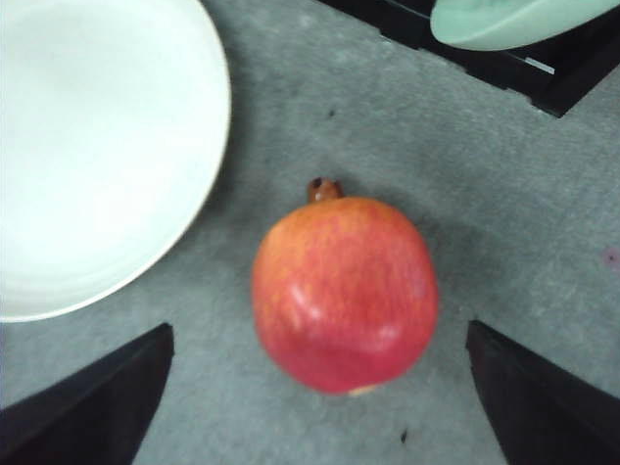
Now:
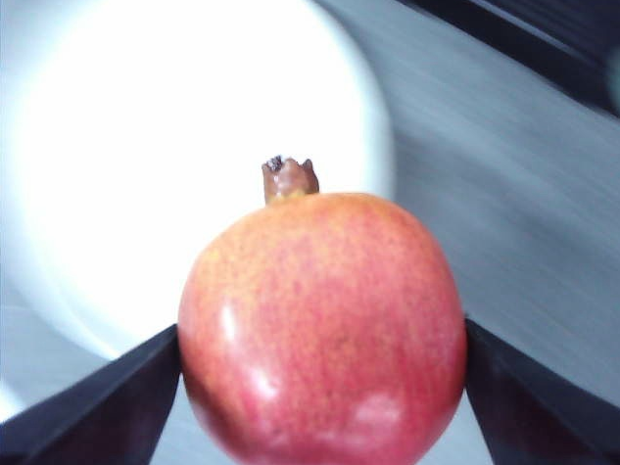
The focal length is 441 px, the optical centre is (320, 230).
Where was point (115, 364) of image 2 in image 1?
on the gripper
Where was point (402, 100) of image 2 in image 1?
[247, 48]
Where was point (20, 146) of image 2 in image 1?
out of view
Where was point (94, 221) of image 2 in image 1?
out of view
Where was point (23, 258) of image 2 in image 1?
out of view
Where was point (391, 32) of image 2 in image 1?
out of view
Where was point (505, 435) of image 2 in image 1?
on the gripper
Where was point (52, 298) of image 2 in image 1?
out of view
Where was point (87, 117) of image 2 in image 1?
out of view
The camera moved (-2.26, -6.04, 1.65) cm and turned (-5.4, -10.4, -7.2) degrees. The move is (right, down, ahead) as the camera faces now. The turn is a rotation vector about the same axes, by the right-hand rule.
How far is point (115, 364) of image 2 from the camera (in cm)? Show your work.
Match in image 1: it moves with the camera, so can't triangulate
Depth by eye ≈ 9.8 cm
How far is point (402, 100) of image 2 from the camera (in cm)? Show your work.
Match in image 1: (247, 48)
Lens distortion: small
With the camera's turn undone = (247, 48) rotated by (5.4, 10.4, 7.2) degrees = (353, -4)
Shift in y = -4 − 100 = -104 px
Pixels from centre = -4 − 230 = -234 px
Depth = (focal length × move down − pixels from centre × move ahead) ÷ shift = (441 × (-6.04) − (-234) × 1.65) ÷ (-104) = (-2663.64 − (-386.1)) ÷ (-104) = -2277.54 ÷ (-104) = 21.9 cm
